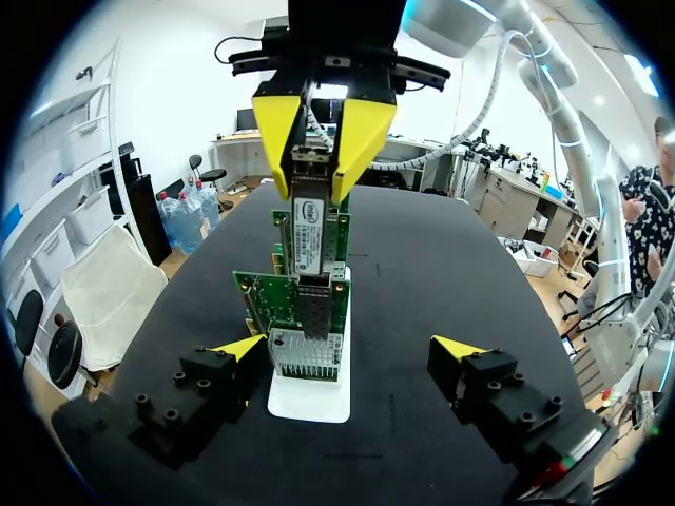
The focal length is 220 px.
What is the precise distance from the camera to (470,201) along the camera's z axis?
2.09 metres

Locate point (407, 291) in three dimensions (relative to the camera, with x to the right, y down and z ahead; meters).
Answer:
(0.091, 0.051, 0.325)

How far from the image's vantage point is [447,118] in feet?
7.47

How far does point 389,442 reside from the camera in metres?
0.15

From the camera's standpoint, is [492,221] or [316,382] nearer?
[316,382]

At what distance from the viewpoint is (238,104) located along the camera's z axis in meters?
2.35

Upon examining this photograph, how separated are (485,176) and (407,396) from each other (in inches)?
88.00

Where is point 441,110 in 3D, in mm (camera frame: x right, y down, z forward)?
(1218, -1924, 2232)

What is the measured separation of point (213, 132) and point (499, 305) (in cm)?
307.9

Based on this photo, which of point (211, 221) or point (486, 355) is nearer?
point (486, 355)

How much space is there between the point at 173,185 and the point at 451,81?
3.51 metres

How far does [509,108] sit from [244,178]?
406.8 cm

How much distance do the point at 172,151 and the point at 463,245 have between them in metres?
2.52

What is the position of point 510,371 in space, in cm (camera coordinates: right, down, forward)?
(6.6, 4.6, 6.3)

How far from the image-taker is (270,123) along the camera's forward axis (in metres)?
0.09

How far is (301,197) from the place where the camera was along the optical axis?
88mm

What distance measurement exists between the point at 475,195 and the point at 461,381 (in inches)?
95.40

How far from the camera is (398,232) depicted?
1.519ft

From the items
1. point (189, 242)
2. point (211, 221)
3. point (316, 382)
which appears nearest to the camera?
point (316, 382)

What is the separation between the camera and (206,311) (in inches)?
10.07

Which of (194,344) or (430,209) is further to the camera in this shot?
(430,209)

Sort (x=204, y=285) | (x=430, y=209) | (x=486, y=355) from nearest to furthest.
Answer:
1. (x=486, y=355)
2. (x=204, y=285)
3. (x=430, y=209)

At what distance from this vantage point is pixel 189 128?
163.6 centimetres
